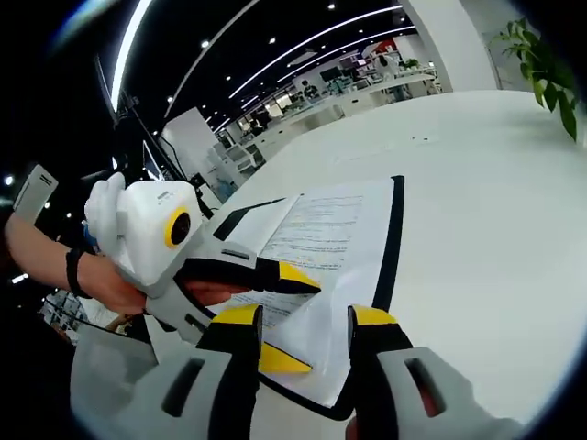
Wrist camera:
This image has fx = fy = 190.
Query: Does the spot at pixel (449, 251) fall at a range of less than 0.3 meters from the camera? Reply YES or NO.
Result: YES
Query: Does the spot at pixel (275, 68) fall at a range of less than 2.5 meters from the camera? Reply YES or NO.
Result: NO
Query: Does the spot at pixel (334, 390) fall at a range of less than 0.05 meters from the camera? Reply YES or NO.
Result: NO
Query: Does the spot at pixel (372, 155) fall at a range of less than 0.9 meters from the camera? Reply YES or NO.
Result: YES
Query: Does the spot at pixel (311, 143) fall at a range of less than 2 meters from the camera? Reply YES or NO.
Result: YES
